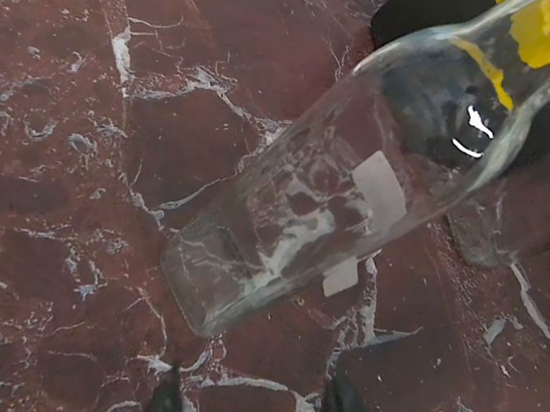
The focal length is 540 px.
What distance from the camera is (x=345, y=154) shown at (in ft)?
0.62

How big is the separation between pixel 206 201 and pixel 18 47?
0.14m

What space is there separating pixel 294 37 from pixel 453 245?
20.6 centimetres

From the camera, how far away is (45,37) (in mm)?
322

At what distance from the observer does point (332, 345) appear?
0.36 meters

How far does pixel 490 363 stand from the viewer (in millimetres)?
429

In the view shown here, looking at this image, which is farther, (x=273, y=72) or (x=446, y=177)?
(x=273, y=72)

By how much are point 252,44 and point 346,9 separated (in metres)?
0.14

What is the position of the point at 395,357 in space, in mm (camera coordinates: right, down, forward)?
(78, 88, 383)

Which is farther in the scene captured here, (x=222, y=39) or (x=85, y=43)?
(x=222, y=39)

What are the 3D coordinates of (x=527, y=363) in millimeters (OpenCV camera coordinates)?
(190, 106, 450)

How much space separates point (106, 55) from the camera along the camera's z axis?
1.119ft

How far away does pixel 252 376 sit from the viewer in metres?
0.32

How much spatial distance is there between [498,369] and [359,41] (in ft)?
0.90

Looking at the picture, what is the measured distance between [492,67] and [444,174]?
35mm

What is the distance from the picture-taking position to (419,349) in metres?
0.40

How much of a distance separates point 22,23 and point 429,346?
336mm

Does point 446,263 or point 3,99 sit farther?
point 446,263

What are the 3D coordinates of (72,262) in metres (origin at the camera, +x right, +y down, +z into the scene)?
(-0.106, 0.025, 0.288)

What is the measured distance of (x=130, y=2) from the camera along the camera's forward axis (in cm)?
36.6

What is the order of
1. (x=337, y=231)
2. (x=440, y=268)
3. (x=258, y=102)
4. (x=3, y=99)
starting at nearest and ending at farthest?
1. (x=337, y=231)
2. (x=3, y=99)
3. (x=258, y=102)
4. (x=440, y=268)

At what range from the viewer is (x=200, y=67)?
1.246 feet

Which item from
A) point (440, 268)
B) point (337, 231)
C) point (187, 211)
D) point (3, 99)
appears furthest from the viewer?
point (440, 268)
